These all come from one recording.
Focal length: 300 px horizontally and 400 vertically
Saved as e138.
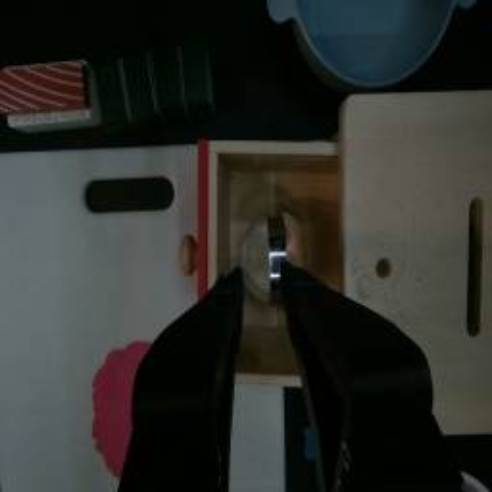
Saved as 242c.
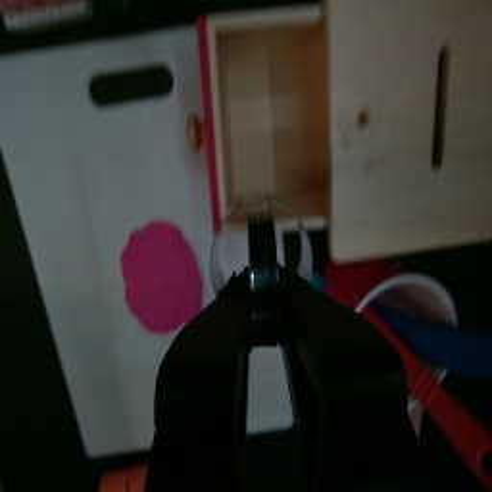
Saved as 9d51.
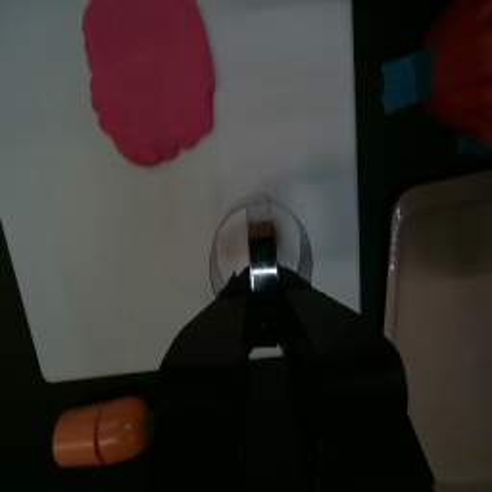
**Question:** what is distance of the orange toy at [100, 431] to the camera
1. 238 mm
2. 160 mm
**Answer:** 1

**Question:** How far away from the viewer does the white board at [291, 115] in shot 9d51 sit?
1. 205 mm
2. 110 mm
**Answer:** 1

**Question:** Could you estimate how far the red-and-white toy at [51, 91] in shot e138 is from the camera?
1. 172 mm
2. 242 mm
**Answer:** 2

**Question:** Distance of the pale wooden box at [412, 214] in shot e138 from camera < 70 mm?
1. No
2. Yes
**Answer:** 1

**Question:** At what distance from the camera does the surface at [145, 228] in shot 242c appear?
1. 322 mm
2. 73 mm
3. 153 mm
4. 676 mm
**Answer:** 1

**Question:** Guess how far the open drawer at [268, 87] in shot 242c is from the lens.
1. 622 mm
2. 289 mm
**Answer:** 2

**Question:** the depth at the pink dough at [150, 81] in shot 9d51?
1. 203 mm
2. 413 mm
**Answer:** 1

